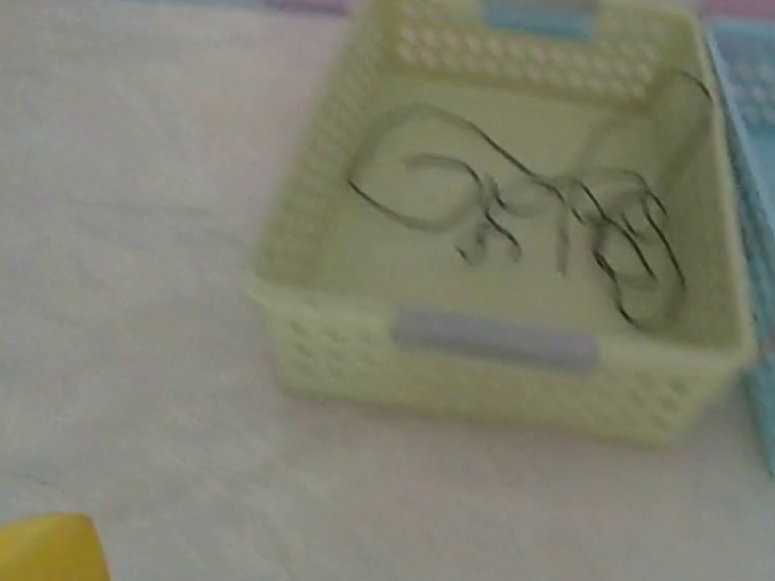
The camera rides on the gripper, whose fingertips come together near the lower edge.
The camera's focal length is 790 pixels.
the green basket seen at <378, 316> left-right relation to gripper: Left.
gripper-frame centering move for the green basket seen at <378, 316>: 1.7 in left and 3.2 in down.
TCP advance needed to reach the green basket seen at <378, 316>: 7.6 in.
